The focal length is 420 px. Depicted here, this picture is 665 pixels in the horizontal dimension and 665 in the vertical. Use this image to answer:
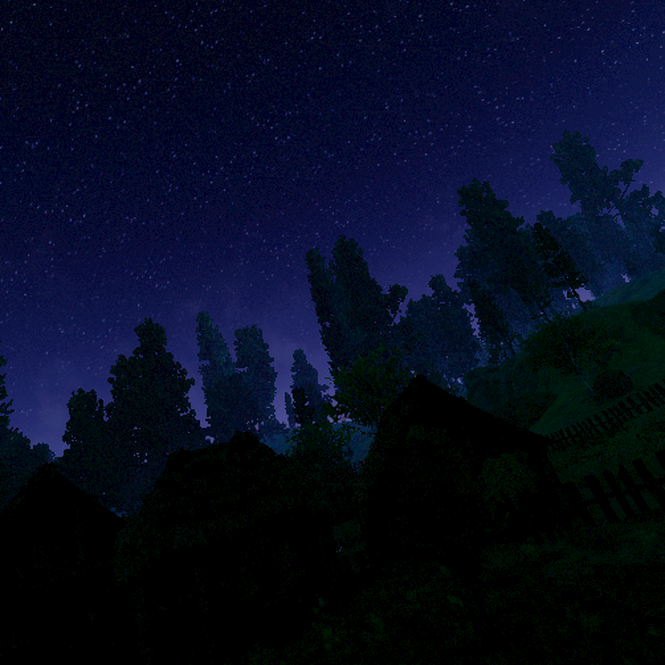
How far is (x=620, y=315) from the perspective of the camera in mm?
59856

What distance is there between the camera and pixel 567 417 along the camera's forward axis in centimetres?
4933

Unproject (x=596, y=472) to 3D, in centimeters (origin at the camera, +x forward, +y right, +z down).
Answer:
(2770, 1647, 853)

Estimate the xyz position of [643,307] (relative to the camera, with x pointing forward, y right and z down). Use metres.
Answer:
(57.72, 41.23, -3.54)

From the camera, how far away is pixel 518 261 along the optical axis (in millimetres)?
80434

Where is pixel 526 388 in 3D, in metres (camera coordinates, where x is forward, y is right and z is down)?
(69.47, 30.99, 8.59)

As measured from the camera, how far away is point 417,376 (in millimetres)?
21391

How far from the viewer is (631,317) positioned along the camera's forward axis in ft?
193

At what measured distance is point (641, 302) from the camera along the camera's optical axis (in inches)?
2370

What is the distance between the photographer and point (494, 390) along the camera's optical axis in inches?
2988

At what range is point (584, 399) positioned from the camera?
50.9 m

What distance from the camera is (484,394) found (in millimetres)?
75611
